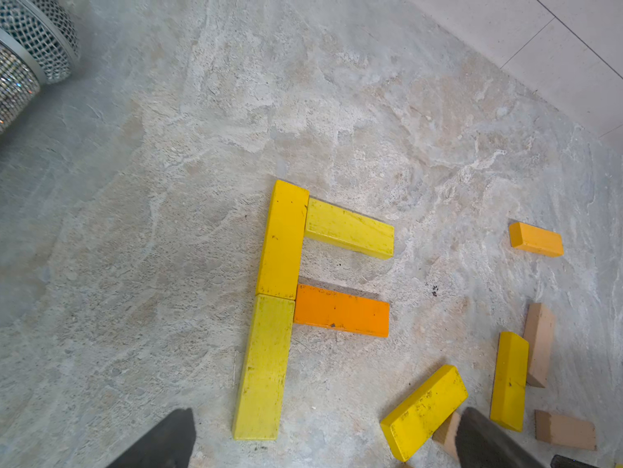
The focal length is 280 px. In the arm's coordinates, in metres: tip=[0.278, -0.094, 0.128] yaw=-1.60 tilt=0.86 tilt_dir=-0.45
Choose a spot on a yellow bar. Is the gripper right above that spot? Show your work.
Yellow bar: at (257, 417)
Going straight down, the gripper lands at: (260, 386)
Offset right in the picture: about 0.000 m
Offset up in the picture: about -0.018 m
Picture right, in the arm's axes = (cos(yaw), sin(yaw)) = (cos(-1.60), sin(-1.60)) = (-0.029, -1.000)
Picture up, in the arm's axes = (-sin(yaw), cos(yaw)) = (1.000, -0.029)
Move = offset right * picture right + offset up * picture up = 0.000 * (-0.029, -1.000) + (-0.018) * (1.000, -0.029) = (-0.018, 0.001) m
Goal = tip + move = (0.278, -0.094) + (-0.018, 0.001) = (0.260, -0.093) m
Distance to move = sqrt((-0.018)^2 + 0.001^2) = 0.018 m
Lined up (within 0.02 m)? 0.018 < 0.02, so yes
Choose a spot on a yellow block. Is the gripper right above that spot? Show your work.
Yellow block: at (408, 426)
Going straight down, the gripper lands at: (260, 386)
Offset right in the picture: about 0.120 m
Offset up in the picture: about -0.035 m
Picture right, in the arm's axes = (cos(yaw), sin(yaw)) = (cos(-1.60), sin(-1.60)) = (-0.029, -1.000)
Picture up, in the arm's axes = (-sin(yaw), cos(yaw)) = (1.000, -0.029)
Move = offset right * picture right + offset up * picture up = 0.120 * (-0.029, -1.000) + (-0.035) * (1.000, -0.029) = (-0.038, -0.119) m
Goal = tip + move = (0.278, -0.094) + (-0.038, -0.119) = (0.240, -0.213) m
Distance to move = sqrt((-0.038)^2 + (-0.119)^2) = 0.125 m
Lined up (within 0.02 m)? 0.125 >= 0.02, so no
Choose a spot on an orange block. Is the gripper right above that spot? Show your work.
Orange block: at (323, 309)
Going straight down, the gripper lands at: (260, 386)
Offset right in the picture: about 0.046 m
Offset up in the picture: about 0.049 m
Picture right, in the arm's axes = (cos(yaw), sin(yaw)) = (cos(-1.60), sin(-1.60)) = (-0.029, -1.000)
Picture up, in the arm's axes = (-sin(yaw), cos(yaw)) = (1.000, -0.029)
Move = offset right * picture right + offset up * picture up = 0.046 * (-0.029, -1.000) + 0.049 * (1.000, -0.029) = (0.048, -0.047) m
Goal = tip + move = (0.278, -0.094) + (0.048, -0.047) = (0.326, -0.141) m
Distance to move = sqrt(0.048^2 + (-0.047)^2) = 0.067 m
Lined up (within 0.02 m)? 0.067 >= 0.02, so no
